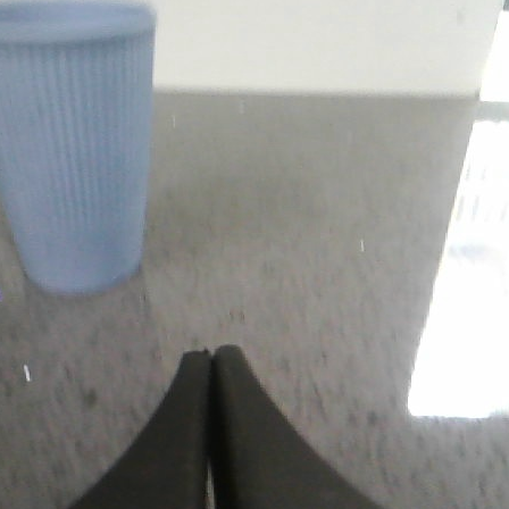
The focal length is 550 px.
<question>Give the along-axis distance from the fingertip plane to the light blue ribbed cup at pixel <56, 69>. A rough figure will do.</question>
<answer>The light blue ribbed cup at pixel <56, 69> is 10 centimetres ahead.</answer>
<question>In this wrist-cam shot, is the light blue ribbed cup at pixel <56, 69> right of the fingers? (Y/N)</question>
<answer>N</answer>
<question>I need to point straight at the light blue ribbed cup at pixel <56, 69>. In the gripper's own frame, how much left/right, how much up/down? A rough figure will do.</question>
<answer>To center the light blue ribbed cup at pixel <56, 69> on the tool axis, the gripper moves 5 centimetres left and 6 centimetres up.</answer>
